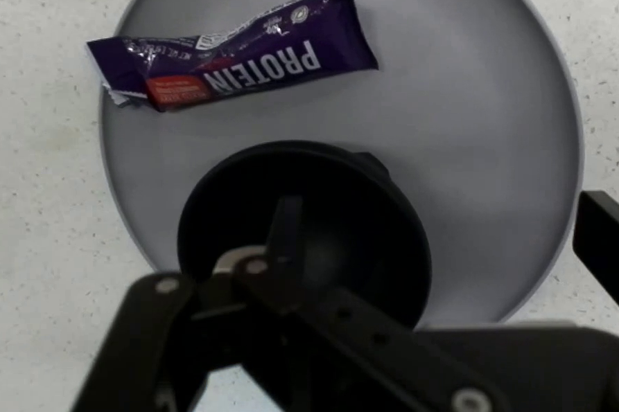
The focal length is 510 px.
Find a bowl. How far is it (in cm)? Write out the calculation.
Location: (358, 226)
Edge pixels: (189, 196), (428, 248)
Apparent size = sqrt((428 - 189)^2 + (248 - 196)^2) = 245 px
Actual size ≈ 11.1 cm
Distance = focal length * actual size / apparent size = 510 * 11.1 / 245 = 23.1 cm
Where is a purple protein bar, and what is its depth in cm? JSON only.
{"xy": [257, 61], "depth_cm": 24.7}
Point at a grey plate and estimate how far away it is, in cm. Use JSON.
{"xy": [486, 87], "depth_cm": 25.6}
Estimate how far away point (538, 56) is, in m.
0.242
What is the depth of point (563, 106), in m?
0.248
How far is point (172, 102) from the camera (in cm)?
27.3
